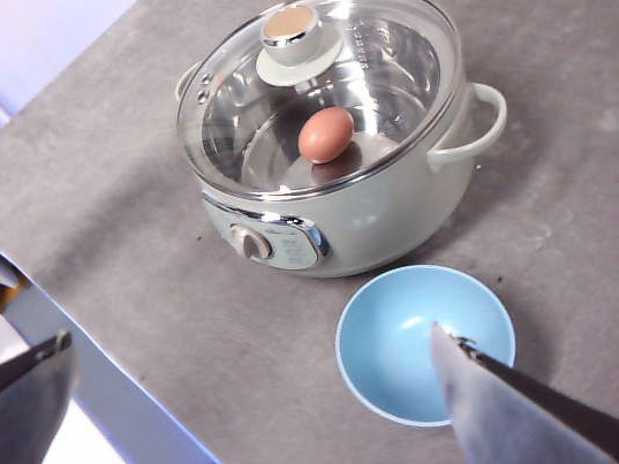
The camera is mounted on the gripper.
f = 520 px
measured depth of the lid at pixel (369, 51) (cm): 48.0
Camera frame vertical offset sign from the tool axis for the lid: up
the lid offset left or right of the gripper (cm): right: 10.2
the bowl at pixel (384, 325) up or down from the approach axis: down
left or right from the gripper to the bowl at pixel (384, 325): right
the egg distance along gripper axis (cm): 35.4
